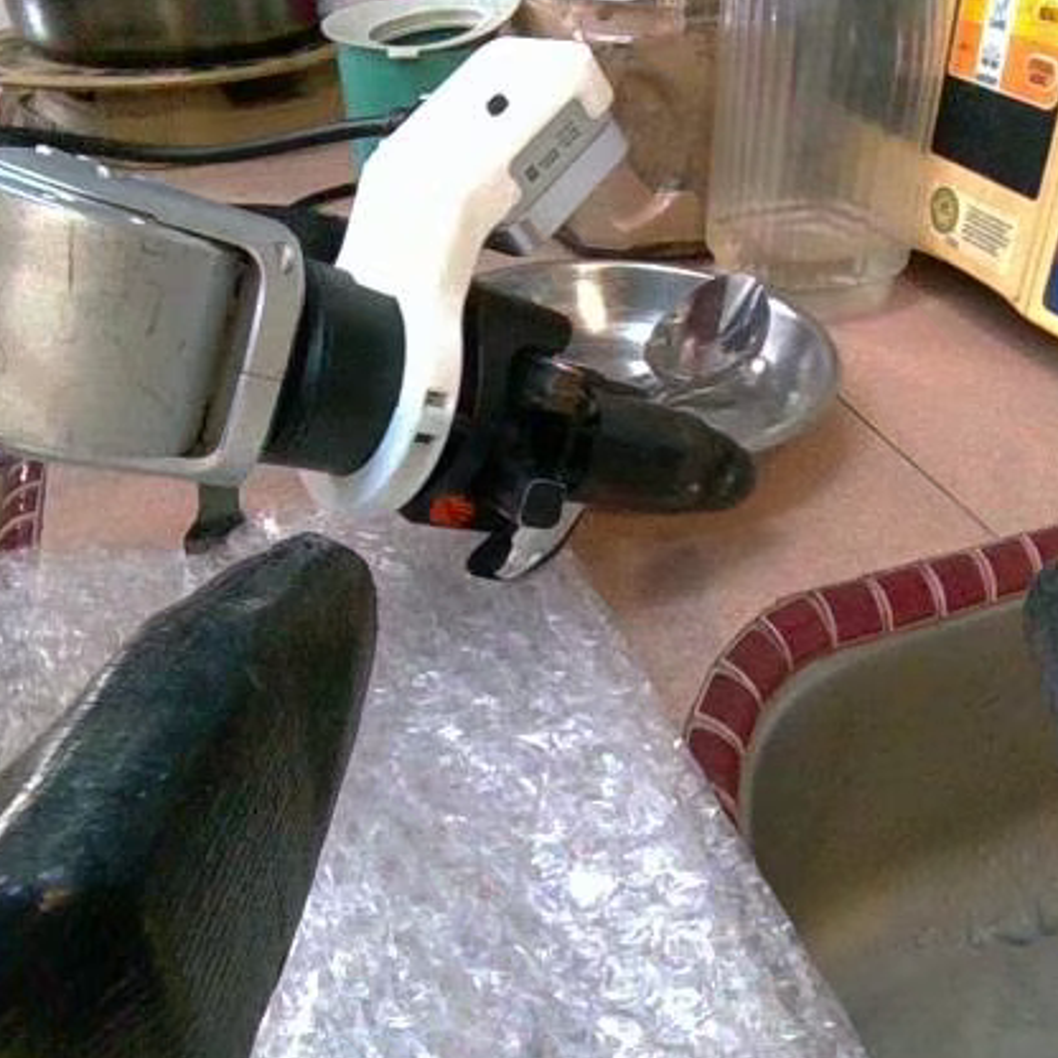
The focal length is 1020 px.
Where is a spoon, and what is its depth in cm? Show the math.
Position in the image: (715, 331)
Endpoints: (656, 378), (766, 290)
Span in the image = √((766 − 656)² + (378 − 290)²) = 141 px
Physical span ≈ 5.2 cm
Depth = focal length × physical span ÷ span in the image = 1020 × 5.2 ÷ 141 = 37.6 cm
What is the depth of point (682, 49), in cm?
43.8
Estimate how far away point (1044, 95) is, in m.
0.375
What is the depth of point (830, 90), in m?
0.413
